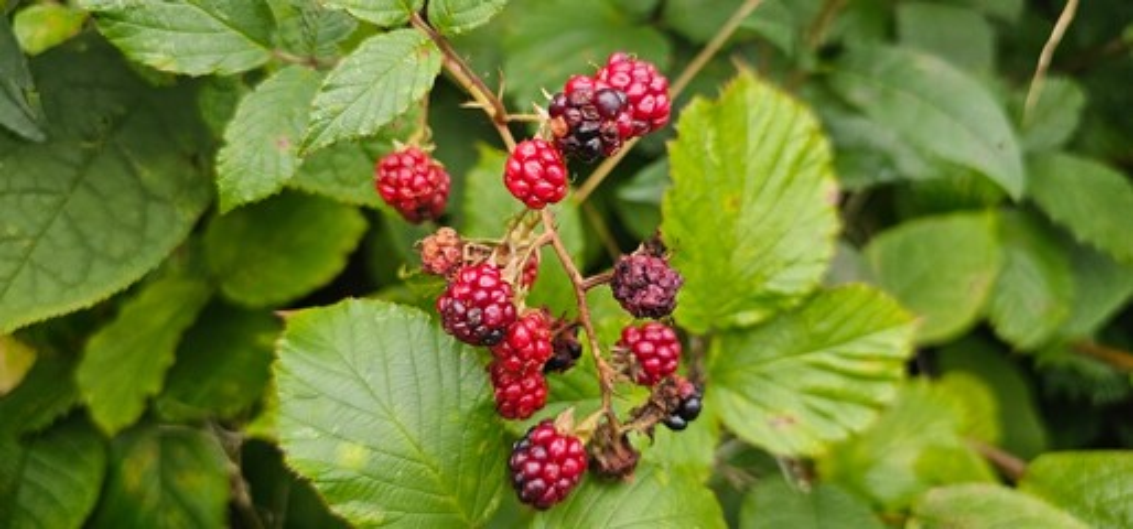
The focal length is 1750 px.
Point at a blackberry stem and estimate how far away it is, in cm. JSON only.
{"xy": [468, 80], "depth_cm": 34.3}
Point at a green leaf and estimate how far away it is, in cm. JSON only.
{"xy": [748, 206], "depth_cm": 39.6}
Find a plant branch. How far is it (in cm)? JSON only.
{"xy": [585, 318], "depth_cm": 33.2}
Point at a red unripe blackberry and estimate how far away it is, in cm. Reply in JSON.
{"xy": [545, 466], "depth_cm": 32.5}
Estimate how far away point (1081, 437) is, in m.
0.528
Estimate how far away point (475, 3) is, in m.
0.339
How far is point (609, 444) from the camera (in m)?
0.340
